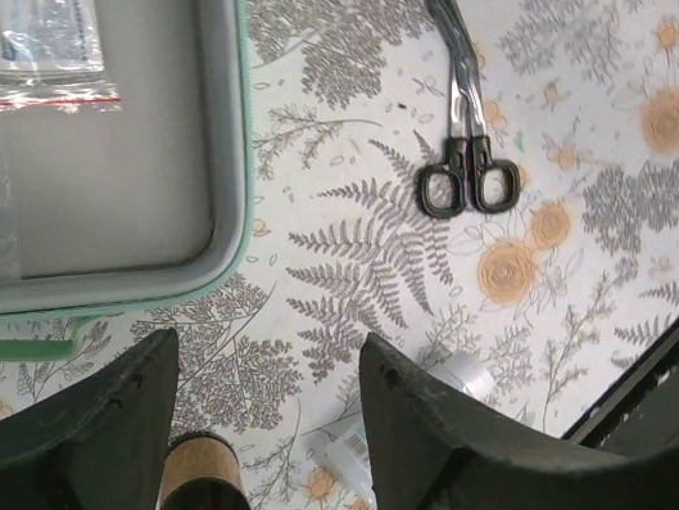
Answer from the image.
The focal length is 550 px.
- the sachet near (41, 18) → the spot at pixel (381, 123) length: 18.7 cm
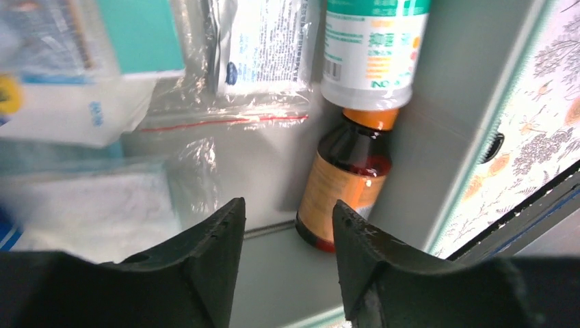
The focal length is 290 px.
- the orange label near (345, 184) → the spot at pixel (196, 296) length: 10.7 cm
